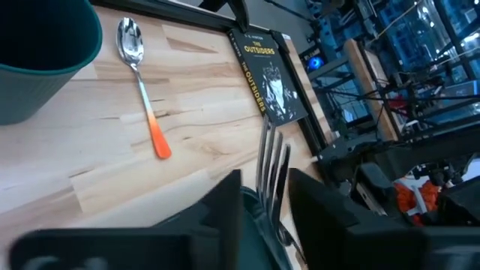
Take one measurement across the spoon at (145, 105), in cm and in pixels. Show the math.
Actual size ≈ 16.4 cm
Edge pixels: (123, 18), (159, 157)
Size in the image = √((159 − 123)² + (157 − 18)²) = 144 px
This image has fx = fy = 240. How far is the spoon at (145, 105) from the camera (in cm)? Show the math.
Distance = focal length × actual size / size in the image = 240 × 16.4 / 144 = 27.3 cm
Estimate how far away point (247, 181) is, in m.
0.377
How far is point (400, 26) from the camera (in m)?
3.613
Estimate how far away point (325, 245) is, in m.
0.068
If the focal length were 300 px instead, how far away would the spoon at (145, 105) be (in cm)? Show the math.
Distance = focal length × actual size / size in the image = 300 × 16.4 / 144 = 34.2 cm
